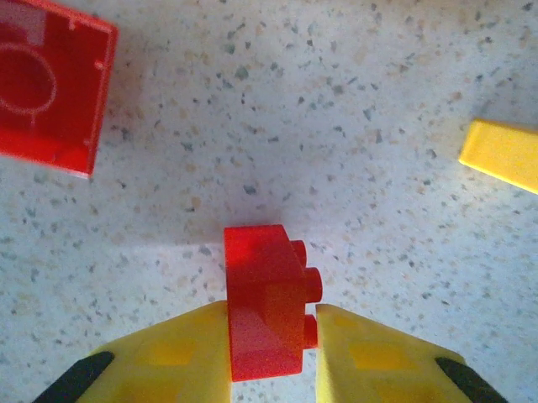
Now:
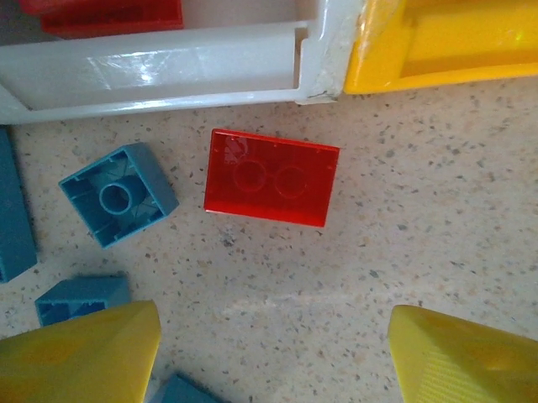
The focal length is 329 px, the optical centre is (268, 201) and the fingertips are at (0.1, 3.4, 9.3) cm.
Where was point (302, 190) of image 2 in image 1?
[49, 99]
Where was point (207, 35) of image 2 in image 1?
out of view
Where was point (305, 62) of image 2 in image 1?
out of view
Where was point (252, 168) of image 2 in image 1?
out of view
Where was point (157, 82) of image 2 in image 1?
out of view
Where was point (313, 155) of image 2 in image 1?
[65, 33]
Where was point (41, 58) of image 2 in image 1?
out of view
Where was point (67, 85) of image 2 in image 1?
out of view
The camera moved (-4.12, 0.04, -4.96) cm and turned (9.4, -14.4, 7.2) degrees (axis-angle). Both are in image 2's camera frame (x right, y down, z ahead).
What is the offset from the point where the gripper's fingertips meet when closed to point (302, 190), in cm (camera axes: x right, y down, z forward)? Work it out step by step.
Same point in image 1: (49, 99)
Lens distortion: small
With the camera's turn undone = (49, 99) rotated by (-9.4, 14.4, -7.2) degrees = (151, 183)
Parallax in x = 151 − 302 = -151 px
Pixels from centre = 151 − 268 = -117 px
Depth = (focal length × move right − pixels from centre × move ahead) ÷ parallax = (329 × (-4.12) − (-117) × (-4.96)) ÷ (-151) = (-1355.48 − 580.32) ÷ (-151) = -1935.8 ÷ (-151) = 12.8 cm
Right of the camera = (x − centre x) × depth ÷ focal length = (302 − 268) × 12.8 ÷ 329 = 1.3 cm
Down from the camera = (y − centre y) × depth ÷ focal length = (190 − 201) × 12.8 ÷ 329 = -0.4 cm
From the fingertips = (right, down, depth) − fingertips = (1.3, -0.4, 12.8) − (0.1, 3.4, 9.3) = (1.2, -3.8, 3.5) cm
Between the fingers? no
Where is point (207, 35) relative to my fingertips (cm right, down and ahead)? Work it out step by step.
Same point in image 1: out of view, so can't triangulate
Depth by eye ≈ 9.3 cm
Right of the camera = (x − centre x) × depth ÷ focal length = (207 − 268) × 9.3 ÷ 329 = -1.7 cm
Down from the camera = (y − centre y) × depth ÷ focal length = (35 − 201) × 9.3 ÷ 329 = -4.7 cm
From the fingertips = (right, down, depth) − fingertips = (-1.7, -4.7, 9.3) − (0.1, 3.4, 9.3) = (-1.8, -8.1, 0.0) cm
Between the fingers? no
